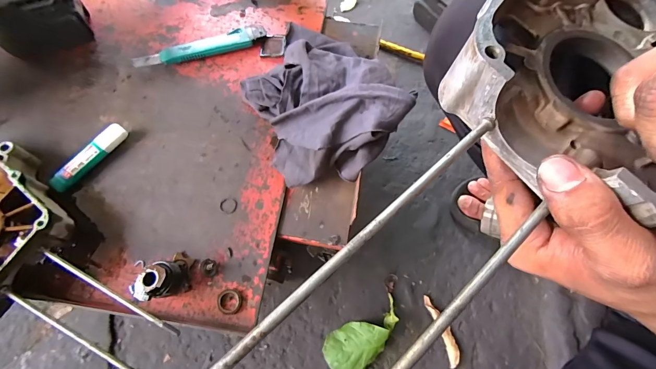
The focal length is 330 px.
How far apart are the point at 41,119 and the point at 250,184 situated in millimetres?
303

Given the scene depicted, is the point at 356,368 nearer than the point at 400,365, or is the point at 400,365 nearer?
the point at 400,365

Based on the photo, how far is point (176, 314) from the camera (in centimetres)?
36.7

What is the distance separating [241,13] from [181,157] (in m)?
0.265

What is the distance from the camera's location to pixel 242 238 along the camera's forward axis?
398 mm

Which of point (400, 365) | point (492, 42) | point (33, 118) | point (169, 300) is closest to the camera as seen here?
point (400, 365)

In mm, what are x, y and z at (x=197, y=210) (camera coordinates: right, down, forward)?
(-161, 33, 406)

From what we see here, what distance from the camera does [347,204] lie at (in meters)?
0.426

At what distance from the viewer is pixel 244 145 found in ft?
1.453

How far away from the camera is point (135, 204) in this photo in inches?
16.07

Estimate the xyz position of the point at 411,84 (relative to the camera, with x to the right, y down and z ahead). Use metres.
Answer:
(0.178, -0.213, 0.701)

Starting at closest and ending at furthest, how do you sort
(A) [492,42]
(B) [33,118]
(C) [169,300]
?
(A) [492,42] < (C) [169,300] < (B) [33,118]

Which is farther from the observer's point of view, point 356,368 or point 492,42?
point 356,368

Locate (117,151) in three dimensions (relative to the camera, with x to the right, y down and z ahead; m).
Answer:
(-0.276, -0.043, 0.431)

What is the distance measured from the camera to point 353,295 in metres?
0.538

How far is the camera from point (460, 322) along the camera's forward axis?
52.6 centimetres

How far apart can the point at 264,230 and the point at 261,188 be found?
5.5 cm

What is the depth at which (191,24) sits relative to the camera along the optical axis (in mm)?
517

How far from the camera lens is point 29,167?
1.349 feet

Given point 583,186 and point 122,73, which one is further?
point 122,73

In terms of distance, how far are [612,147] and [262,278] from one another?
339 mm

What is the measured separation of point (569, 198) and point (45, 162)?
0.541 metres

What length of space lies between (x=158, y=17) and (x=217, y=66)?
137 millimetres
